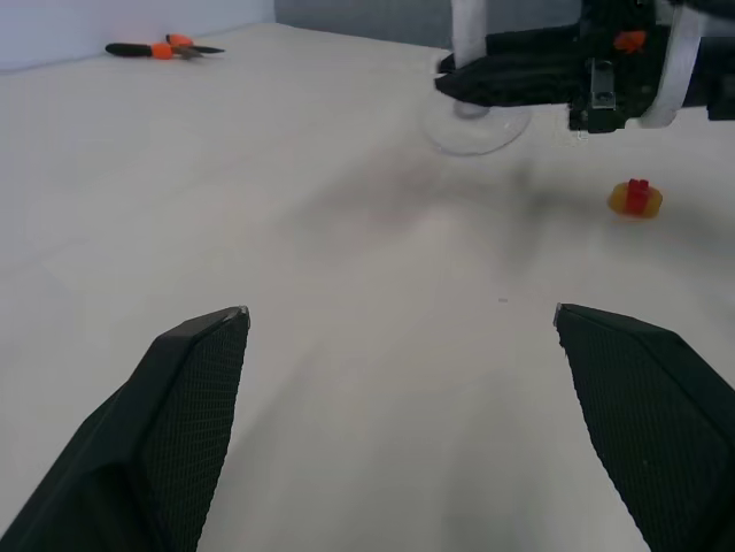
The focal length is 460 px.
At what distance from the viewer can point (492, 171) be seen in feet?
1.178

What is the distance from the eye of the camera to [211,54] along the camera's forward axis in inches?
25.57

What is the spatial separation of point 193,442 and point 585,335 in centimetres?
7.5

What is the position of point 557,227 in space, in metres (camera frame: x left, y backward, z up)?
(-0.123, -0.296, 0.032)

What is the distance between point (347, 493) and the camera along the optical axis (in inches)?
5.79

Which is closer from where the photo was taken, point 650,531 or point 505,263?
point 650,531

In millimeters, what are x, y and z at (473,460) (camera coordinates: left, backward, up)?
(-36, -156, -64)

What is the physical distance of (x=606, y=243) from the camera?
11.11 inches

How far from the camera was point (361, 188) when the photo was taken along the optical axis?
333 millimetres

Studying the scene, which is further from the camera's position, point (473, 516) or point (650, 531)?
point (473, 516)

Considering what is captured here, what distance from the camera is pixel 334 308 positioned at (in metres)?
0.224

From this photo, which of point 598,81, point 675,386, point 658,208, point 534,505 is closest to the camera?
point 675,386

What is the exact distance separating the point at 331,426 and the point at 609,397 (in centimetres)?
11.0

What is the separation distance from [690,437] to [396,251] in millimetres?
210

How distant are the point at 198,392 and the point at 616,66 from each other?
23.2cm

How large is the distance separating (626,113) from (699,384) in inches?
7.89

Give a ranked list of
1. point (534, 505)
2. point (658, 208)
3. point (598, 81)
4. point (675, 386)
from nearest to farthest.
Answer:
point (675, 386)
point (534, 505)
point (598, 81)
point (658, 208)

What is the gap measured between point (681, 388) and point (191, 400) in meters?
0.073

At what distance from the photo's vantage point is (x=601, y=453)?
8.5cm

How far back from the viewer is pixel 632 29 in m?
0.205

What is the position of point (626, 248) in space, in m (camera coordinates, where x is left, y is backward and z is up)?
(-0.159, -0.278, 0.017)

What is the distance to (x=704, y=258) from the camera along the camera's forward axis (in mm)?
272

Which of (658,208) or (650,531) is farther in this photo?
(658,208)
